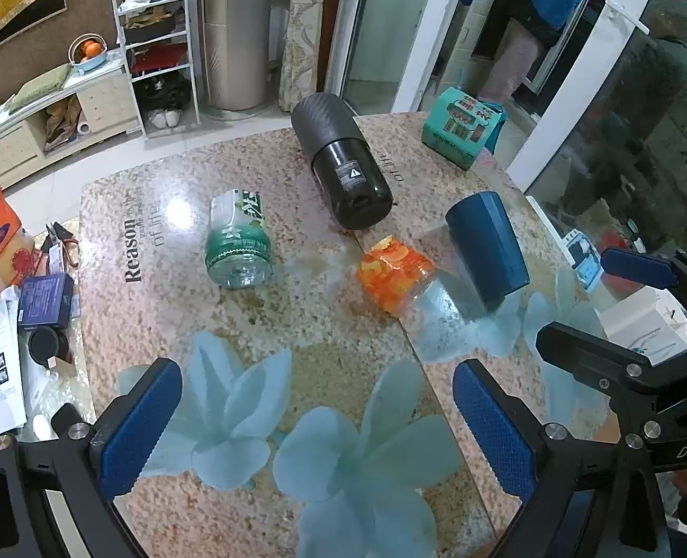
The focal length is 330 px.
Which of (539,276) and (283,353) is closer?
(283,353)

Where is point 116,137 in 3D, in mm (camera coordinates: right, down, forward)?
(-1196, -749, 1294)

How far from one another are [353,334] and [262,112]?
5.246 ft

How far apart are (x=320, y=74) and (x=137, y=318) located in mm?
1643

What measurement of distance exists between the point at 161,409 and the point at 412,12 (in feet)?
6.17

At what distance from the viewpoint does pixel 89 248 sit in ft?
0.97

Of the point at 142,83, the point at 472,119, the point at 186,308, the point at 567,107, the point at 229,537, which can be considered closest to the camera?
the point at 229,537

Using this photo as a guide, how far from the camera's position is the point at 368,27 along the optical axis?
4.189ft

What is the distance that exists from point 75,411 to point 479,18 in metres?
2.45

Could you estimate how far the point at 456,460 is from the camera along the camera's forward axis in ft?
0.90

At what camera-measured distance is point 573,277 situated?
0.42 meters

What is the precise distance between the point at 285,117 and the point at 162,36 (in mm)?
792

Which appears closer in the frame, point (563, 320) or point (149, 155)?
point (563, 320)

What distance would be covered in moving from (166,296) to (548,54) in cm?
266.0

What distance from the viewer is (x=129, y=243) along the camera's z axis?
309 millimetres

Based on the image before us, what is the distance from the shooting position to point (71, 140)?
3.701ft

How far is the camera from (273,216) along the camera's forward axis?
1.183ft

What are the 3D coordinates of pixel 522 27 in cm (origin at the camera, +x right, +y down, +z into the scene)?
(114.9, -152.4, 131.8)

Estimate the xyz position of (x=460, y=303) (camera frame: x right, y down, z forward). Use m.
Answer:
(0.134, 0.028, 0.355)

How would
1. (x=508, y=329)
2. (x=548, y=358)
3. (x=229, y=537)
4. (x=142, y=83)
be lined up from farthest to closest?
(x=142, y=83) > (x=508, y=329) > (x=229, y=537) > (x=548, y=358)

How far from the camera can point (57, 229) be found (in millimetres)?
570

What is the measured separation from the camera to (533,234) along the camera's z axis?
0.44 m

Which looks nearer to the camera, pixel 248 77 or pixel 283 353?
pixel 283 353
